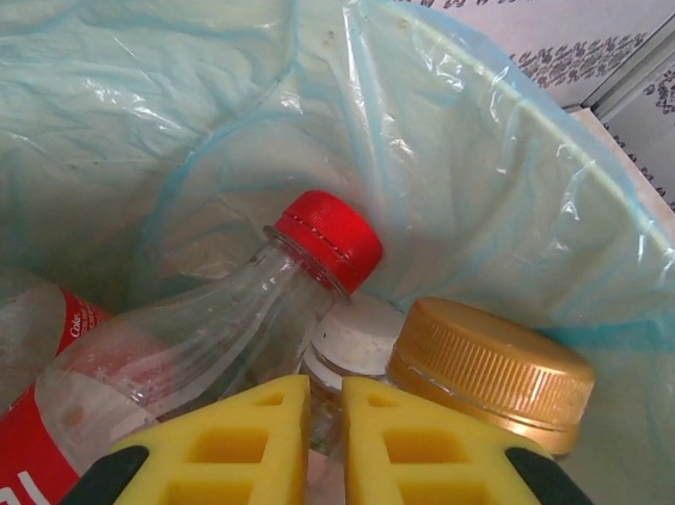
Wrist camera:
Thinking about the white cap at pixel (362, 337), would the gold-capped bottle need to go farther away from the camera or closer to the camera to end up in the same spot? farther
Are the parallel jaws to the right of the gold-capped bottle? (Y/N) N
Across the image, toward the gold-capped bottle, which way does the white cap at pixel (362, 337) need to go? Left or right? right
